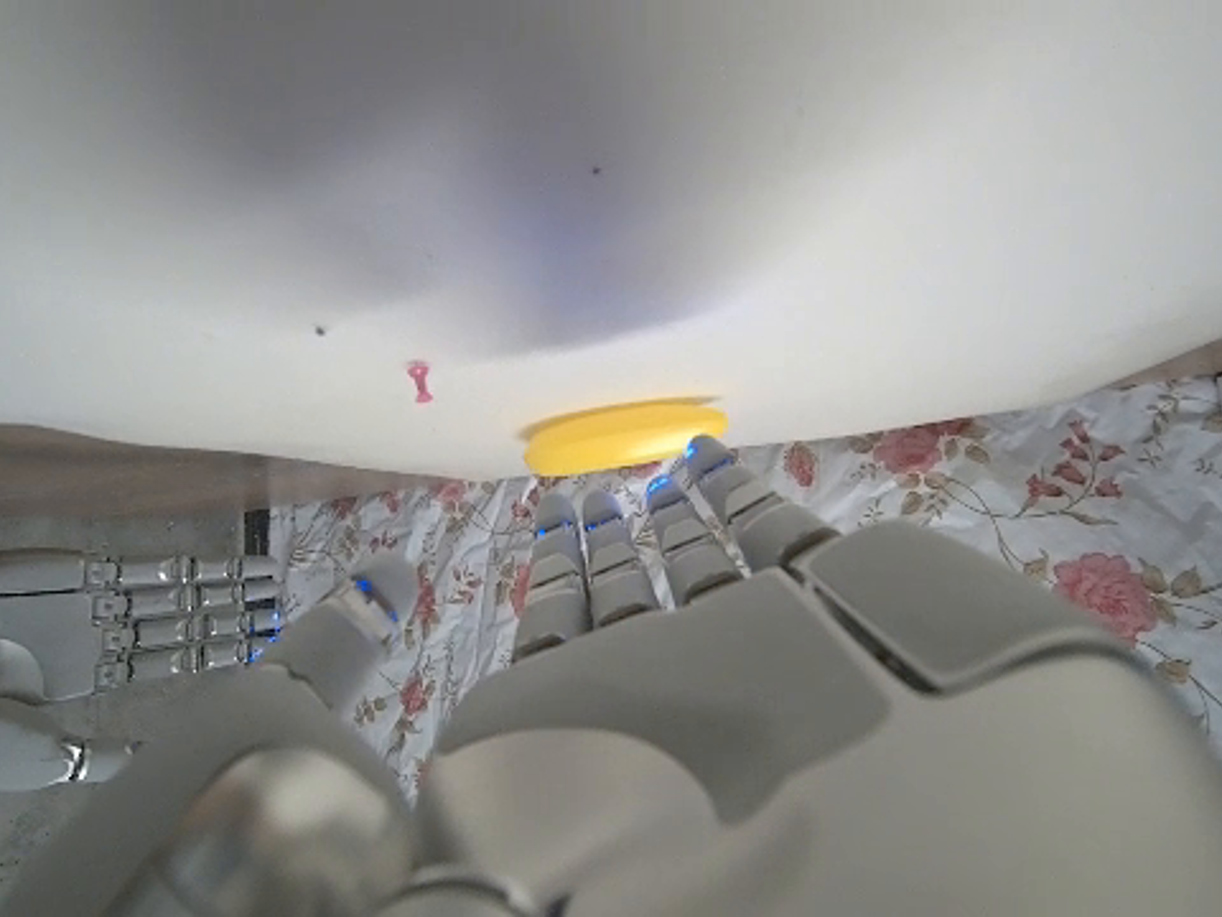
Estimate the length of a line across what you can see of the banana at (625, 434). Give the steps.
Real span ≈ 13.5 cm
Edges: (525, 451), (726, 418)
Apparent span = sqrt((726 - 525)^2 + (451 - 418)^2) = 204 px
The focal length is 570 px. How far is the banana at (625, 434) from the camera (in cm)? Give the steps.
Distance = focal length * real span / apparent span = 570 * 13.5 / 204 = 37.7 cm
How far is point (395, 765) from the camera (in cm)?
81.8
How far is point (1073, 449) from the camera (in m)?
0.547
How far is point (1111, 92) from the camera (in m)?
0.122
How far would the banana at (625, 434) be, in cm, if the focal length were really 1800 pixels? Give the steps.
Distance = focal length * real span / apparent span = 1800 * 13.5 / 204 = 119.1 cm
